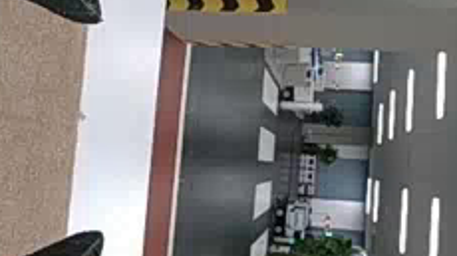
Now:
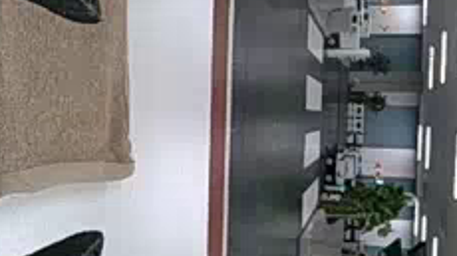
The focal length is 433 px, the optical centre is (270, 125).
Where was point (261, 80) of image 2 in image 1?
[213, 131]
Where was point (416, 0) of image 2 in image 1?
[367, 59]
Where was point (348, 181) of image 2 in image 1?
[298, 233]
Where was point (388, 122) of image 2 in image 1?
[339, 174]
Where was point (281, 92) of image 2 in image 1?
[233, 143]
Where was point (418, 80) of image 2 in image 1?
[368, 134]
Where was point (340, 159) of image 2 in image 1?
[291, 211]
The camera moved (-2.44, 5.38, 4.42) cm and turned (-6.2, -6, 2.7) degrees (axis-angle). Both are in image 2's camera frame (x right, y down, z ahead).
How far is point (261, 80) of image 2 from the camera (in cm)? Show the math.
Same point in image 1: (213, 131)
Lens distortion: small
With the camera's turn undone = (213, 131) rotated by (6.2, 6, -2.7) degrees = (258, 86)
Disparity in y = 86 - 80 = 6 px, too small to triangulate
Estimated depth ≈ 411.3 cm
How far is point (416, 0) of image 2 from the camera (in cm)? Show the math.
Same point in image 1: (367, 59)
Lens distortion: small
With the camera's turn undone = (367, 59) rotated by (6.2, 6, -2.7) degrees = (414, 1)
Disparity in x = 414 - 416 = -2 px, too small to triangulate
Estimated depth ≈ 1061.4 cm
